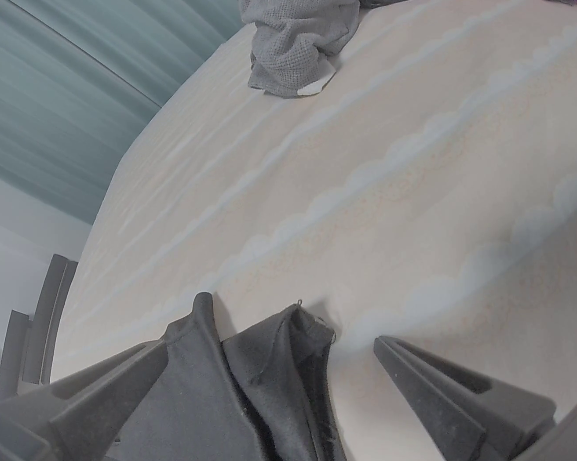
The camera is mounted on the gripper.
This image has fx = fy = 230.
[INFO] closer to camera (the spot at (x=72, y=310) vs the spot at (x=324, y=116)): spot at (x=324, y=116)
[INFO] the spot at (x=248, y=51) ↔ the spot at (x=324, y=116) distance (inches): 17.2
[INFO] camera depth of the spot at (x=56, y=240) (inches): 61.2
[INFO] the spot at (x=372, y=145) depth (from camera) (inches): 5.5
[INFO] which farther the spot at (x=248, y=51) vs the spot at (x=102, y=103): spot at (x=102, y=103)
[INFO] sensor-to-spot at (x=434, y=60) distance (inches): 5.3
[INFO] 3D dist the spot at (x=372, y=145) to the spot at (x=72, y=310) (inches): 33.5
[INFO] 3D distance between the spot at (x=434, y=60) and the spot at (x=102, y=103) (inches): 68.5
